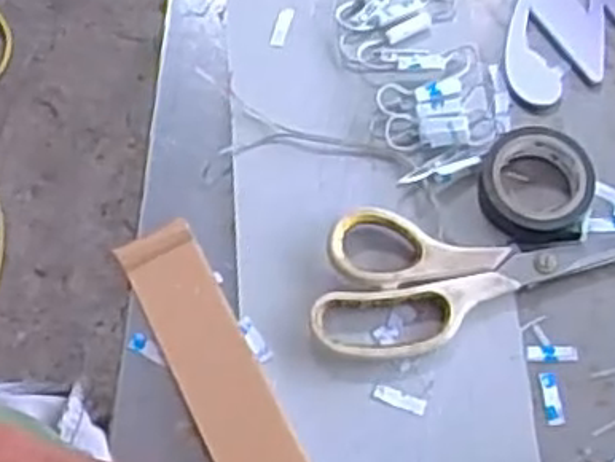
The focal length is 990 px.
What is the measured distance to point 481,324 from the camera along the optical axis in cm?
48.9

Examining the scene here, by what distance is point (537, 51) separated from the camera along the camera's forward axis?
55.2 centimetres

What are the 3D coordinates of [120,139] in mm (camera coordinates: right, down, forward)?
(-263, -129, 1415)

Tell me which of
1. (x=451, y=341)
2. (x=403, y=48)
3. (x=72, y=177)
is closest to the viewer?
(x=451, y=341)

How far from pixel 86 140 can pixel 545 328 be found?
104.1cm

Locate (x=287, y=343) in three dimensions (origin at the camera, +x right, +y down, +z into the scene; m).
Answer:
(-0.010, 0.056, 0.498)

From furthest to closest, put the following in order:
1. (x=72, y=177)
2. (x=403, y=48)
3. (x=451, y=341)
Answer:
(x=72, y=177)
(x=403, y=48)
(x=451, y=341)

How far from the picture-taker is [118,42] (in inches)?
58.48

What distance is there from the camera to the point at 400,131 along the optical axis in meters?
0.529

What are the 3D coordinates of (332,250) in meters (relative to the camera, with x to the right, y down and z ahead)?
(0.012, 0.010, 0.499)

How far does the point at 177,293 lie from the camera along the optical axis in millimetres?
510

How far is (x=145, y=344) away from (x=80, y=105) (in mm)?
998

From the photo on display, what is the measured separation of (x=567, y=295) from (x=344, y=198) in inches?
4.92

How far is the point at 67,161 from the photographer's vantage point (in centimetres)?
141.7

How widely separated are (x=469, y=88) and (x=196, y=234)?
0.546 ft

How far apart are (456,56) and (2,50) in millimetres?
1114

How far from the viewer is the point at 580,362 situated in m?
0.482

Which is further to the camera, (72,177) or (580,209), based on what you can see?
(72,177)

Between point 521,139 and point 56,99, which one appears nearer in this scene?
point 521,139

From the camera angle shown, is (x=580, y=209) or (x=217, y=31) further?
(x=217, y=31)

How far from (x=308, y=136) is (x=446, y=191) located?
81 millimetres

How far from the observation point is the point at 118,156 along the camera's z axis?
4.626 feet

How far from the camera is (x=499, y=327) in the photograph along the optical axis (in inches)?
19.21
